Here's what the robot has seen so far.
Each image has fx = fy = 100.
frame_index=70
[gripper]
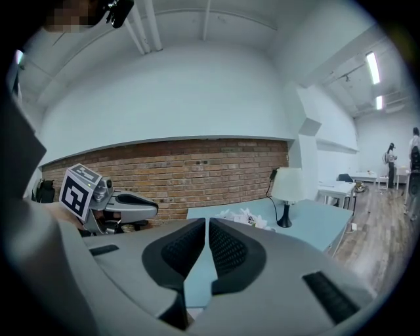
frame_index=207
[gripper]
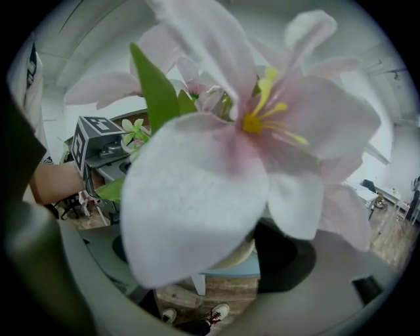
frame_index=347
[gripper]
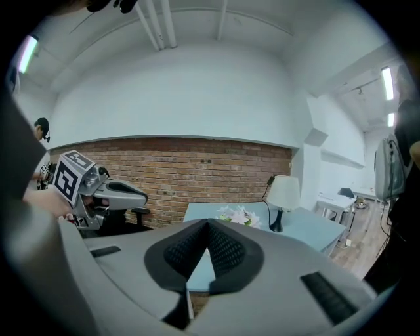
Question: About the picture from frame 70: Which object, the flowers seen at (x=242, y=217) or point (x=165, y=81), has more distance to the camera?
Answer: Point (x=165, y=81) lies farther out.

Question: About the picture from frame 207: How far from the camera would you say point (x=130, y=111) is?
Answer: Around 75.4 centimeters.

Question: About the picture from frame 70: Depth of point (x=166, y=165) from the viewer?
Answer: That's 88.5 centimeters.

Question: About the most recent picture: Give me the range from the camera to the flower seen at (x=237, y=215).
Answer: Looks like 39.4 centimeters.

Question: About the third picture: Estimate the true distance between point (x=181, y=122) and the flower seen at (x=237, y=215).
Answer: That's roughly 82.5 centimeters.

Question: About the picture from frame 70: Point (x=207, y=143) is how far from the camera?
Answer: Depth: 93.2 centimeters.

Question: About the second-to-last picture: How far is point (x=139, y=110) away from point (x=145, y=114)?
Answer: It comes to 12.8 centimeters.

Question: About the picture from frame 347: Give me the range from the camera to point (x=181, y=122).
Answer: 81.9 centimeters or so.

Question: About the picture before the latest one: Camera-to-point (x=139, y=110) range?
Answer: I'd estimate 74.7 centimeters.

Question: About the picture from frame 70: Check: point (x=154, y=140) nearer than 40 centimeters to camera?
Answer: No.

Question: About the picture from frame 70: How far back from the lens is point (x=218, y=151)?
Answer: The depth is 94.5 centimeters.

